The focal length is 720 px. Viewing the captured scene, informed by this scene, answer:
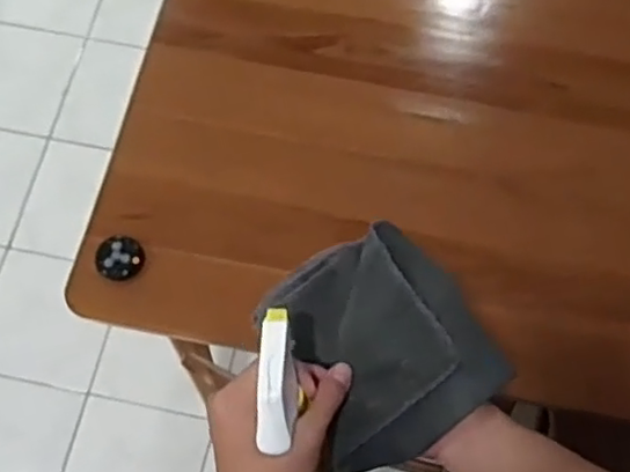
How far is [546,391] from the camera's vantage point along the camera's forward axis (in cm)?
80.1

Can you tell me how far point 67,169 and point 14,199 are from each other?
138mm

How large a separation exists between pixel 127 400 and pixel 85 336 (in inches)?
8.46

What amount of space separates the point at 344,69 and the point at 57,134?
3.280ft

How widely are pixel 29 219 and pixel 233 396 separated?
1.398 meters

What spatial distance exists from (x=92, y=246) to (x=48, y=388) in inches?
34.81

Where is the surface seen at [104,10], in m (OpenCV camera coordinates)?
(-0.519, -0.556, 1.939)

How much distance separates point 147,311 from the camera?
927 millimetres

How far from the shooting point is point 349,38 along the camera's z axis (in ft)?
3.380

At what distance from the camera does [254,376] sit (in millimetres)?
479

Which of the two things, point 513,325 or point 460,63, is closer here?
point 513,325

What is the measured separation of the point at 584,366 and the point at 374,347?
0.368m

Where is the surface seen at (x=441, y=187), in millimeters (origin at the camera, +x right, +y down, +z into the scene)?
(162, -59, 905)

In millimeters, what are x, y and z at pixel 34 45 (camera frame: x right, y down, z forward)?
(-701, -471, 1960)

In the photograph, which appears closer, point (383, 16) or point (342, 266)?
point (342, 266)

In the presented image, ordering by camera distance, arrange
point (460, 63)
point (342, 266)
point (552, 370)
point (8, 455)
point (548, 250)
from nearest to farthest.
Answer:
point (342, 266), point (552, 370), point (548, 250), point (460, 63), point (8, 455)

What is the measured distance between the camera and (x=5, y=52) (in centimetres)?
194.8

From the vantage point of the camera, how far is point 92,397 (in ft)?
5.142

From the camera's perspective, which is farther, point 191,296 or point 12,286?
point 12,286

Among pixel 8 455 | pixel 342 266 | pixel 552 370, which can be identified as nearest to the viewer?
pixel 342 266

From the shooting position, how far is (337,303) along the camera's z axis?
0.580 meters

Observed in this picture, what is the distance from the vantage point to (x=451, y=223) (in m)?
0.911

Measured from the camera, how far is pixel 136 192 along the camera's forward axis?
95.7cm
